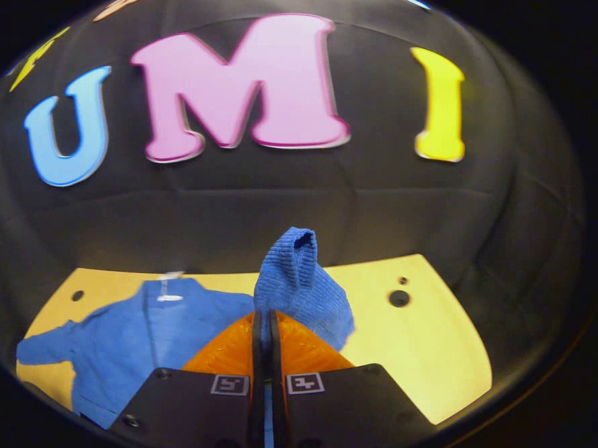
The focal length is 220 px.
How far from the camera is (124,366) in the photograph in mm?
200

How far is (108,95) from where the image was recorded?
0.735 feet

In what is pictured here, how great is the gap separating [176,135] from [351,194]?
0.36 m

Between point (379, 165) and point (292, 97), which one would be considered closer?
point (292, 97)

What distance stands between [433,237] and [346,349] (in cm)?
42.8

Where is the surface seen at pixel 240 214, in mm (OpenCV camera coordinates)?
(-116, -23, 422)

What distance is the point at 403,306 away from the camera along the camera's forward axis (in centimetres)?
40.0

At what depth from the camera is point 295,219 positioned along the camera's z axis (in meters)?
0.44

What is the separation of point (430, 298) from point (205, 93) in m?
0.65

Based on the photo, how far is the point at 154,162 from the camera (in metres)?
0.33

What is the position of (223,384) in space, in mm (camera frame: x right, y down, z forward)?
(-24, 67, 54)

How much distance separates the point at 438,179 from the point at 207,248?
57.7 cm

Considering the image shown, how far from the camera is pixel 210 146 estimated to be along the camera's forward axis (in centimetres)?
33.4

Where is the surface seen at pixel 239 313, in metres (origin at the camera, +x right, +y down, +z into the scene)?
(-0.111, 0.203, 0.381)

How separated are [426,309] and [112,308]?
728 millimetres

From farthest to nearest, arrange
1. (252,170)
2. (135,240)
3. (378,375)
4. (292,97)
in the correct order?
(135,240) > (252,170) > (292,97) > (378,375)

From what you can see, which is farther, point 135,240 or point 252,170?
point 135,240

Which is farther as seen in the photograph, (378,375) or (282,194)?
(282,194)

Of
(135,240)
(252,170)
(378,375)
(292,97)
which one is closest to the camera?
(378,375)

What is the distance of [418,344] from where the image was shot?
0.29 meters

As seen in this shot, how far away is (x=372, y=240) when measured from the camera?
0.51 meters

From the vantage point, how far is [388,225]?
0.48 metres

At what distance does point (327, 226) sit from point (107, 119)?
54.7 cm
